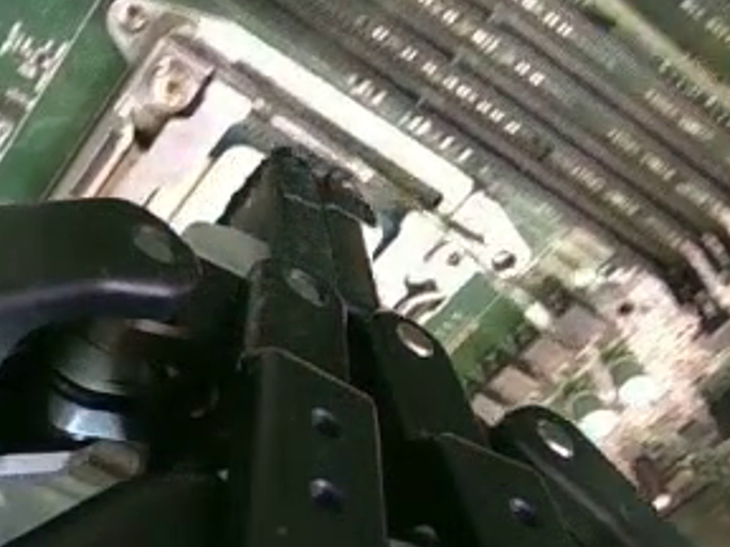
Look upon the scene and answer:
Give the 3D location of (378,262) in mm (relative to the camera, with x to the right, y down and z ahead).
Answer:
(2, -2, 213)

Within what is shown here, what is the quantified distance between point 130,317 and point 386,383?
0.098ft

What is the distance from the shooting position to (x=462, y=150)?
207mm

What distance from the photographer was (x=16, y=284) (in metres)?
0.090

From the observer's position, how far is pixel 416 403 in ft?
0.368

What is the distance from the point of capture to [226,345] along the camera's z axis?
111 millimetres

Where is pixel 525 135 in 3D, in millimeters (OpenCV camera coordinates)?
(31, -27, 206)

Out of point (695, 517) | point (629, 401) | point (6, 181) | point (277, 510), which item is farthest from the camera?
point (695, 517)

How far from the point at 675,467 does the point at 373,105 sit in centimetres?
12.8

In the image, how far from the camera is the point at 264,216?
0.469ft

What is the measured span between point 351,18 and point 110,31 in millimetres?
45

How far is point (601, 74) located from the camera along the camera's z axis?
0.656 ft

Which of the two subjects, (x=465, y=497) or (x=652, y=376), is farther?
(x=652, y=376)

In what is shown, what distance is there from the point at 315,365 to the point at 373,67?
10.1 centimetres

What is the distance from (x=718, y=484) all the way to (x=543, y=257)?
88 mm

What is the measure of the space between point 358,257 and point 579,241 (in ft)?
0.305

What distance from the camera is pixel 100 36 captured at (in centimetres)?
18.6

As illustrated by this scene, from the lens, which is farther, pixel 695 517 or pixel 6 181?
pixel 695 517

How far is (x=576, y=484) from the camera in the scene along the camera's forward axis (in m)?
0.114

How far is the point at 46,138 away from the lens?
0.197 metres

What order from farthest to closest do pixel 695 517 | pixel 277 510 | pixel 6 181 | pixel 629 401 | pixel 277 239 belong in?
pixel 695 517
pixel 629 401
pixel 6 181
pixel 277 239
pixel 277 510

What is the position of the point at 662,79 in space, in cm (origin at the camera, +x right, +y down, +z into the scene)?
(5.6, -3.7, 20.2)
